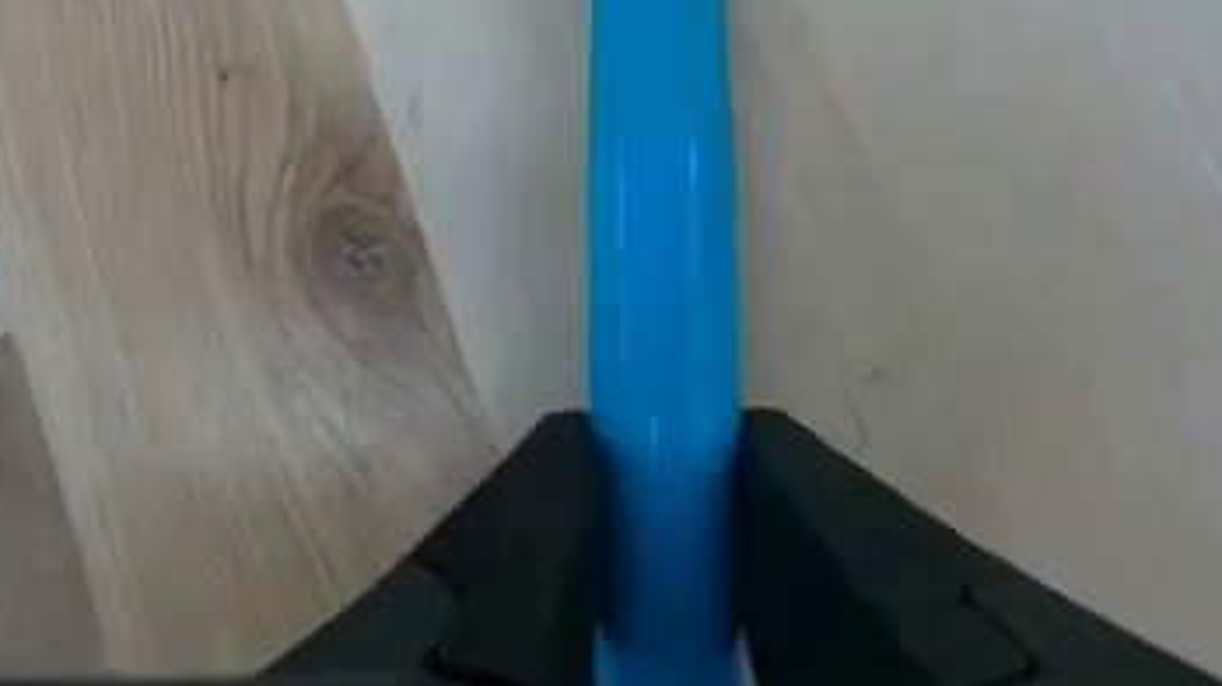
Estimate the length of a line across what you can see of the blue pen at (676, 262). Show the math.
Physical size ≈ 1.3 cm
Edge pixels: (589, 262), (737, 262)
Size in the image = 737 − 589 = 148 px
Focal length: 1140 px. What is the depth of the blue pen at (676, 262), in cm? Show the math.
Depth = focal length × physical size ÷ size in the image = 1140 × 1.3 ÷ 148 = 10.0 cm
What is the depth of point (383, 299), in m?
0.115
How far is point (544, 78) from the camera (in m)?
0.117
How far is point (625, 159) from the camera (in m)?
0.103
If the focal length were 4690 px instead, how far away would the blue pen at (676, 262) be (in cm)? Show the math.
Depth = focal length × physical size ÷ size in the image = 4690 × 1.3 ÷ 148 = 41.2 cm
